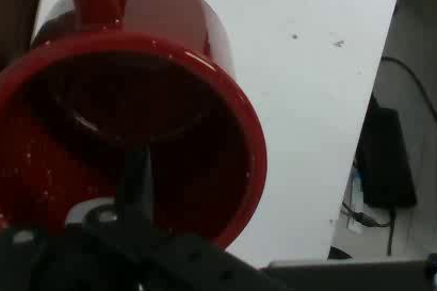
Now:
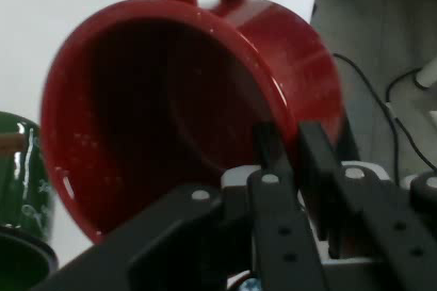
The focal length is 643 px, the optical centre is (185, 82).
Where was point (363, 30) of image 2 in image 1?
[424, 37]
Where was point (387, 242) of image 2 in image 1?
on the gripper
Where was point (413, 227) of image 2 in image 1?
on the gripper
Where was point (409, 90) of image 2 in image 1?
out of view
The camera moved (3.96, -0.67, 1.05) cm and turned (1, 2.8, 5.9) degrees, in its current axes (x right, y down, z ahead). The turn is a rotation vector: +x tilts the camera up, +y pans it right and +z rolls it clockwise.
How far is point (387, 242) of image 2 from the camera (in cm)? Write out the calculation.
In image 1: it moves with the camera, so can't triangulate
Depth ≈ 11.5 cm
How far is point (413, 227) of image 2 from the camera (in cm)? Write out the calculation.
In image 1: it moves with the camera, so can't triangulate
Depth ≈ 11.9 cm
